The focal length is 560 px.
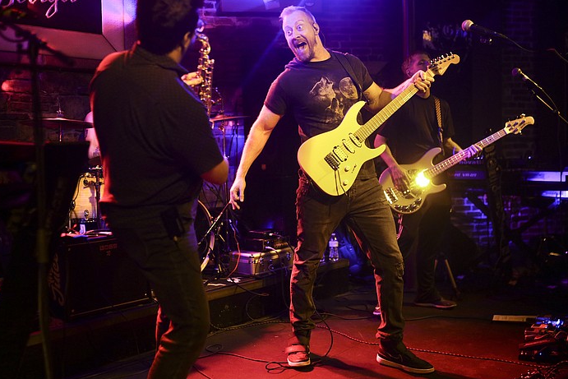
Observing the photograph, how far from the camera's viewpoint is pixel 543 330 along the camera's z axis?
4.19 meters

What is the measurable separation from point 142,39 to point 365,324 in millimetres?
3333

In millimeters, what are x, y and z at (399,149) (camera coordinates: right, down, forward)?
(1096, -381, 5349)

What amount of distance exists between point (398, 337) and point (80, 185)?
3.08 metres

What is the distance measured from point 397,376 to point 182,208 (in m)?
1.96

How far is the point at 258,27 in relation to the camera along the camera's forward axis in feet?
22.3

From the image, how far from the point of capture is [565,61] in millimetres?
4058

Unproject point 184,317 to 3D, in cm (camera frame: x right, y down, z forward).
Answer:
(-43, 55, 241)

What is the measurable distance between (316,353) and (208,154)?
2322 millimetres

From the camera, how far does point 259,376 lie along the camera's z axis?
12.1 ft

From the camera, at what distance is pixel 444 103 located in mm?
5440

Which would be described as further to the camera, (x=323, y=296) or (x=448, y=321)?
(x=323, y=296)

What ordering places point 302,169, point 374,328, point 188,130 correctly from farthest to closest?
point 374,328
point 302,169
point 188,130

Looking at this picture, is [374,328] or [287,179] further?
[287,179]

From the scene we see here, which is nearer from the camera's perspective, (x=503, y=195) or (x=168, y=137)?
(x=168, y=137)

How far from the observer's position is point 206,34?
6736mm

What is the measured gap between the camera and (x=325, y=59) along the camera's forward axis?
3.85 m

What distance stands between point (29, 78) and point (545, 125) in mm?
6894

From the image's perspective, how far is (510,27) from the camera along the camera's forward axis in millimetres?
8254

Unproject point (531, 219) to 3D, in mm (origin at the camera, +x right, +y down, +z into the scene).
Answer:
(2779, 341, 6372)

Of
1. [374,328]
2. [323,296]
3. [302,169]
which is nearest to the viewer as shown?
[302,169]

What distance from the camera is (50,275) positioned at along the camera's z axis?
4042 mm

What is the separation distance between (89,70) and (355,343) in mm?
3667
